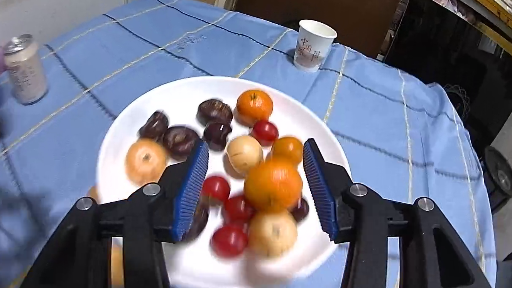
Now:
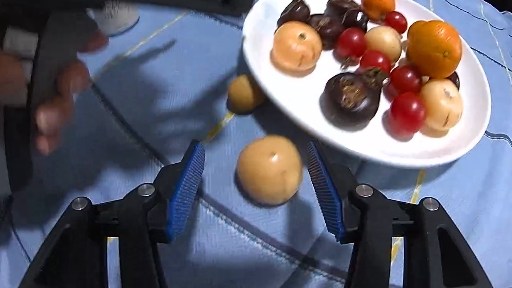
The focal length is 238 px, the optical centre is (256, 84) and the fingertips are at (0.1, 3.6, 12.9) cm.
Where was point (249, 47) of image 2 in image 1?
[104, 156]
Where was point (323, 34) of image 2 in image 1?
[175, 151]
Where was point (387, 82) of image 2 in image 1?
[221, 207]
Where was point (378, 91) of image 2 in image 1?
[205, 217]
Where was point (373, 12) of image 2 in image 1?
[246, 117]
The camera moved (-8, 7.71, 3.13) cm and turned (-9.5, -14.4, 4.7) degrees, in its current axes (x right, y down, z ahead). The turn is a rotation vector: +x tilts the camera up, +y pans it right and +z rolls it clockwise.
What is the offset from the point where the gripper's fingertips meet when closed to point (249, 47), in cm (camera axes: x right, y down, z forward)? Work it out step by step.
In image 1: (104, 156)
Lens distortion: too large to triangulate
Depth by eye ≈ 18.3 cm
Right of the camera = (x − centre x) × depth ÷ focal length = (249 − 256) × 18.3 ÷ 238 = -0.5 cm
Down from the camera = (y − centre y) × depth ÷ focal length = (47 − 84) × 18.3 ÷ 238 = -2.8 cm
Offset = (right, down, depth) − fingertips = (-0.5, -2.8, 18.3) − (0.1, 3.6, 12.9) = (-0.6, -6.4, 5.4) cm
Would closing now pinch that exact spot? no
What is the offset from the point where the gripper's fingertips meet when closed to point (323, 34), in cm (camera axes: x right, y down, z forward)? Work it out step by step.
In image 1: (175, 151)
Lens distortion: too large to triangulate
Depth by eye ≈ 21.3 cm
Right of the camera ≈ 6.2 cm
Down from the camera ≈ -4.7 cm
Offset = (right, down, depth) − fingertips = (6.2, -4.7, 21.3) − (0.1, 3.6, 12.9) = (6.1, -8.3, 8.4) cm
Would closing now pinch that exact spot? no
